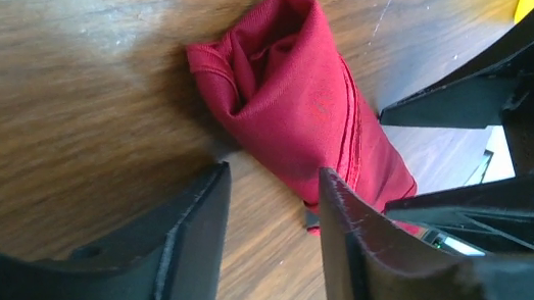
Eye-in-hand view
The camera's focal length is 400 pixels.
end effector tip to the bright red cloth napkin near [275, 80] distance (centimeters) = 4.6
